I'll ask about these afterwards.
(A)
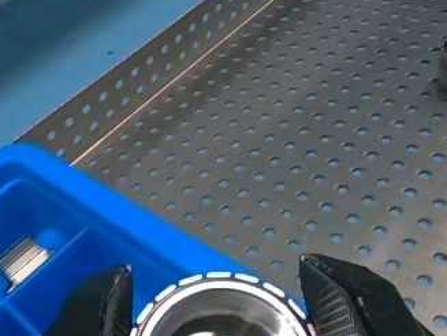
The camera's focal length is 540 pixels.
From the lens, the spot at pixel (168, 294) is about 9.9cm away.
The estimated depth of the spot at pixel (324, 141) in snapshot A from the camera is 33.2cm.
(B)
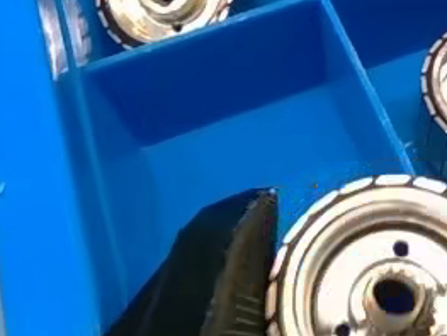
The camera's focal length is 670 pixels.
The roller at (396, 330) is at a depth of 9.9cm.
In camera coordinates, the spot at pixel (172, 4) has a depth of 16.2cm.
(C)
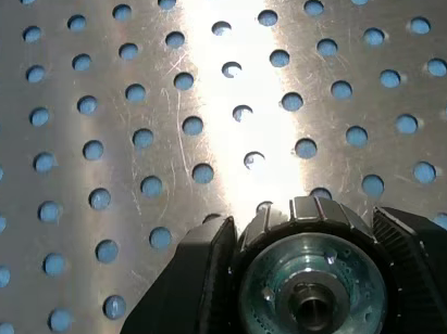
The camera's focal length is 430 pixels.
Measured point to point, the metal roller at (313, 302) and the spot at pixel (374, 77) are 7.3cm apart.
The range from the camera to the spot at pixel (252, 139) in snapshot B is 17.0cm.
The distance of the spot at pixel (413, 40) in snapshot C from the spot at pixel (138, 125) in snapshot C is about 8.9cm.
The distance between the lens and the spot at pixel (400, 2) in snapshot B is 15.4cm.
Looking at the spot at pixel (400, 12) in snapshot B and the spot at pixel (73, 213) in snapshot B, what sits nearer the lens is the spot at pixel (73, 213) in snapshot B.
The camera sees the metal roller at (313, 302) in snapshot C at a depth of 8.8cm.
